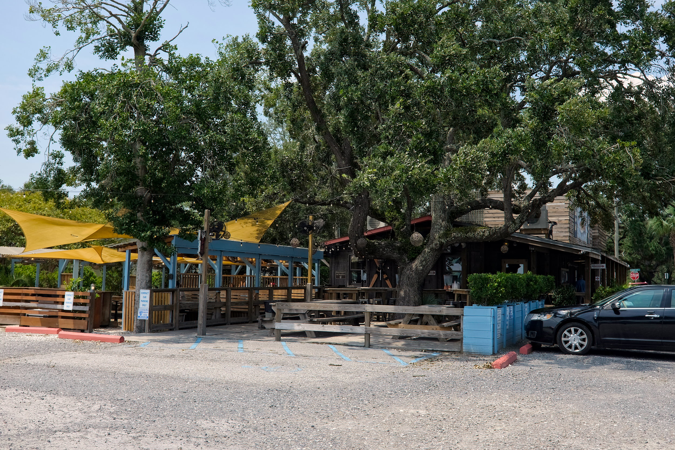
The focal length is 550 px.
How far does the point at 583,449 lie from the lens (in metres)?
5.14

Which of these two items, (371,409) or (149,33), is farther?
(149,33)

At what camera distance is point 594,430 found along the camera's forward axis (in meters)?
5.78

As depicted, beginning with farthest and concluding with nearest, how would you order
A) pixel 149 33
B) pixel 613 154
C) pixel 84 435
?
pixel 149 33
pixel 613 154
pixel 84 435

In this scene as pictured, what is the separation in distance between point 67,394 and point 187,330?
30.3 ft

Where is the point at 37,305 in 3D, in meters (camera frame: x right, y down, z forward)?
(-8.61, 2.30, 15.72)

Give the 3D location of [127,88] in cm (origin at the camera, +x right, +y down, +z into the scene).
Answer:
(-540, -349, 1405)

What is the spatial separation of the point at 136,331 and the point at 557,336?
10.9 metres

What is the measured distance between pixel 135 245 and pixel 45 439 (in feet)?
42.4

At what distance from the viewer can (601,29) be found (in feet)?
44.8

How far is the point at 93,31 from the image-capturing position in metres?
16.7

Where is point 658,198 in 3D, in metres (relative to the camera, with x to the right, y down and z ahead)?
(8.61, -0.71, 14.70)

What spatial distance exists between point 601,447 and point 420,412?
2.03 m

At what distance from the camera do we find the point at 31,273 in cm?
2905

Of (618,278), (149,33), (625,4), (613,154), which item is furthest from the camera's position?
(618,278)

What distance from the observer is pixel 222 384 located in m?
8.13

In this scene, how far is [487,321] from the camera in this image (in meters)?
11.5

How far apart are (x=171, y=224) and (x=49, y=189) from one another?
3.42 m

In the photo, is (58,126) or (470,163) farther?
(58,126)

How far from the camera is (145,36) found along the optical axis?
16.8 m

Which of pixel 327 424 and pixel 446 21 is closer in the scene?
pixel 327 424

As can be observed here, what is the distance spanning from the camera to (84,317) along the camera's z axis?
49.4 ft

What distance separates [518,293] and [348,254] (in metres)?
12.0
